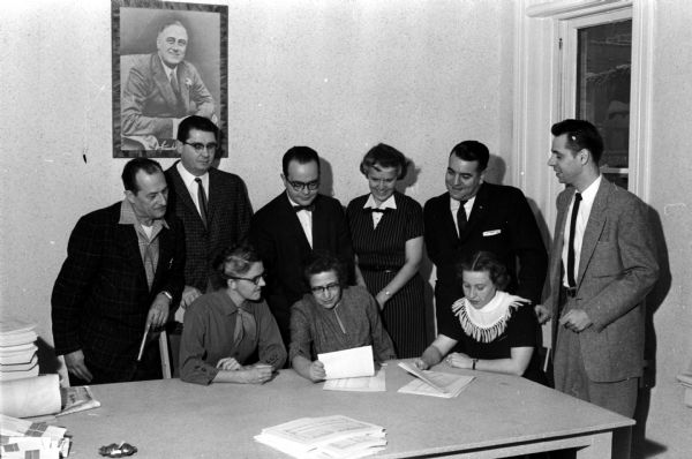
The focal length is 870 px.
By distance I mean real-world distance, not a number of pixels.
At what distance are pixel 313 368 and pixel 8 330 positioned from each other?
1.20 metres

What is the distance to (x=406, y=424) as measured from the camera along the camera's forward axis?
2711 mm

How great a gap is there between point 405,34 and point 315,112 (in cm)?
71

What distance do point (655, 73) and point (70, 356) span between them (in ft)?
9.52

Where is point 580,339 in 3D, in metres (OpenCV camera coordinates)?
(0.97, 0.46, 3.61)

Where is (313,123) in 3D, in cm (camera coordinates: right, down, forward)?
(-18, -57, 475)

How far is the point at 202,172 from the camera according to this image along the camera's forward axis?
4.06 metres

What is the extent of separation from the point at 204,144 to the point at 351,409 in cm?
163

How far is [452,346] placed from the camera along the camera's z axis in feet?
12.0

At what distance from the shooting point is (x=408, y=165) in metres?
5.05

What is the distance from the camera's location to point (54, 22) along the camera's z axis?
4137mm

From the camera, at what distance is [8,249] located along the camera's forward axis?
4.15m

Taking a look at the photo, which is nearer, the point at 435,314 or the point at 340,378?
the point at 340,378

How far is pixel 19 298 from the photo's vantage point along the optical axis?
165 inches

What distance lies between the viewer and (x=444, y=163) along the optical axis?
5.12 meters

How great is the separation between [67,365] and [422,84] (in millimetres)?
2538

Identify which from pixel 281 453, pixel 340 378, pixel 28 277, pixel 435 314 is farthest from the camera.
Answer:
pixel 435 314

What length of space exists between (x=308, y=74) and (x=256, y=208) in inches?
30.6

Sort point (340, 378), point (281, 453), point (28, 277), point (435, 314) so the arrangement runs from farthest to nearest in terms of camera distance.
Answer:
point (435, 314) > point (28, 277) > point (340, 378) > point (281, 453)

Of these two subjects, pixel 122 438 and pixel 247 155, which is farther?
pixel 247 155

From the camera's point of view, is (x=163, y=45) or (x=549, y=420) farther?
(x=163, y=45)

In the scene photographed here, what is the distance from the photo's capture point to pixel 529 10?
16.3 feet

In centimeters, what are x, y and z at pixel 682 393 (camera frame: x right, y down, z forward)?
(155, 76, 402)
